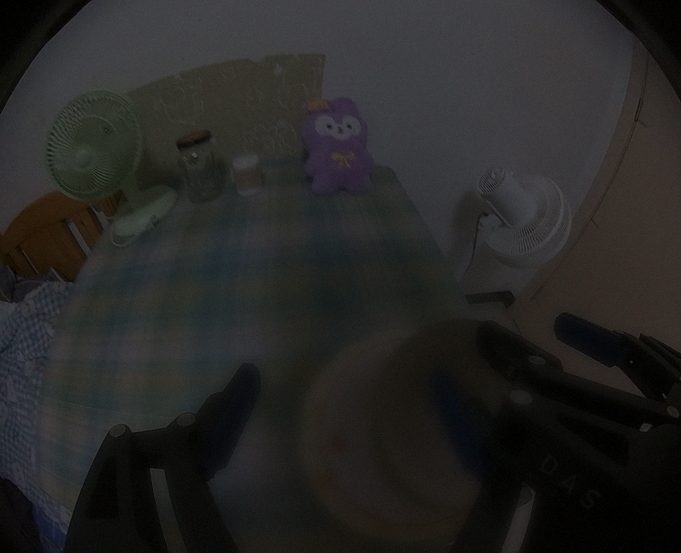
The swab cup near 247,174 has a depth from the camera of forty-four centimetres.
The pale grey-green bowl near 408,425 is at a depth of thirteen centimetres.
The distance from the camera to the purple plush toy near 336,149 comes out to forty-three centimetres.
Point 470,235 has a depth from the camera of eighty-five centimetres.
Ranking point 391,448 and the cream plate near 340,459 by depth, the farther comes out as the cream plate near 340,459.
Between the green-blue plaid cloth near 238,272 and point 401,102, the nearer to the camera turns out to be the green-blue plaid cloth near 238,272.
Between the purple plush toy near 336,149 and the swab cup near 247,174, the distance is seventeen centimetres.
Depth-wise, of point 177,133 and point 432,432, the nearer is point 432,432.
